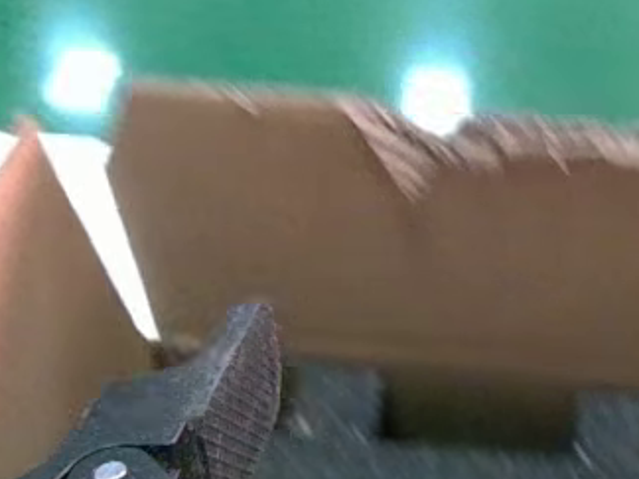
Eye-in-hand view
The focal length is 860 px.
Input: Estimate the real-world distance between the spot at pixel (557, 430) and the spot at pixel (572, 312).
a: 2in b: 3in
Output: b
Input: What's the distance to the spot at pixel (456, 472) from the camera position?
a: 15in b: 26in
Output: a
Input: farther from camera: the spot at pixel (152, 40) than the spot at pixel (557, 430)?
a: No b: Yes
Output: b
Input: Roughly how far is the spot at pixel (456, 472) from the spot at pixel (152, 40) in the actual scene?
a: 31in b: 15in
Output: b
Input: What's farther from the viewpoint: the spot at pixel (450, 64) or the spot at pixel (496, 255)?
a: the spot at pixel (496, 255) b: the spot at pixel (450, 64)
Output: b
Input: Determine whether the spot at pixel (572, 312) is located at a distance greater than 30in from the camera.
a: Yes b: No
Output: b
